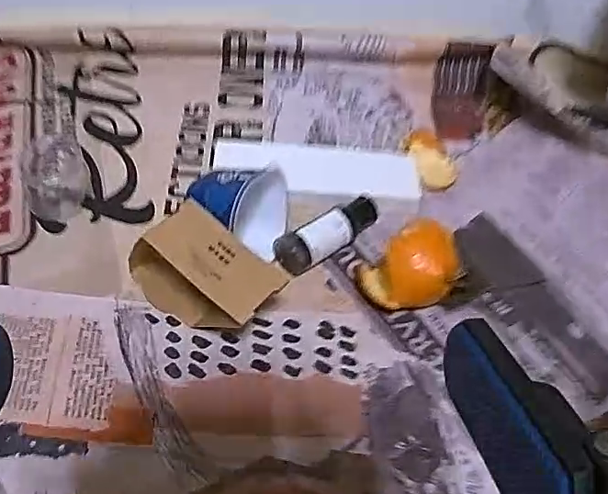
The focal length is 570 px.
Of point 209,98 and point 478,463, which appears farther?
point 209,98

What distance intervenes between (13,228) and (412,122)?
0.36 m

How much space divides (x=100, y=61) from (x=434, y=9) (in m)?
0.35

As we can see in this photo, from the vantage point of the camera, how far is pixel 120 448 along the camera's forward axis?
294mm

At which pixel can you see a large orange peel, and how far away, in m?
[415, 263], 0.350 m

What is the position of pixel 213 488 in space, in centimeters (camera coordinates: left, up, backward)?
(4.5, -13.3, -28.8)

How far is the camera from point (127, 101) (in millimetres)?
488

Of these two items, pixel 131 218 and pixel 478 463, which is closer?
pixel 478 463

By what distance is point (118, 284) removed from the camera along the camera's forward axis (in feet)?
1.20

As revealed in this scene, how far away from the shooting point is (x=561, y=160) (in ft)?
1.64

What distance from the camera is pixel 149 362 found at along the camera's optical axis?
1.088 ft

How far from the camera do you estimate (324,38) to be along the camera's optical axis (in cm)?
52.5

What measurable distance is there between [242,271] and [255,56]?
0.31m

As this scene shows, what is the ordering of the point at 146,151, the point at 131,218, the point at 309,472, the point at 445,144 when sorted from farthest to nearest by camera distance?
the point at 445,144, the point at 146,151, the point at 131,218, the point at 309,472

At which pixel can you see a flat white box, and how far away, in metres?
[314,171], 0.431 metres

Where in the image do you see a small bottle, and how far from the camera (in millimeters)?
(323, 232), 380 millimeters

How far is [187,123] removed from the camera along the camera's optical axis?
1.566 ft

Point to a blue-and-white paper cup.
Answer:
(241, 203)

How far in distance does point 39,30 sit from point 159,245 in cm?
33.3

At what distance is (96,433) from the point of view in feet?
0.97

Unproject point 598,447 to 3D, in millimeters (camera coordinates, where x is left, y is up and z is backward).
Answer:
(-47, -33, -78)
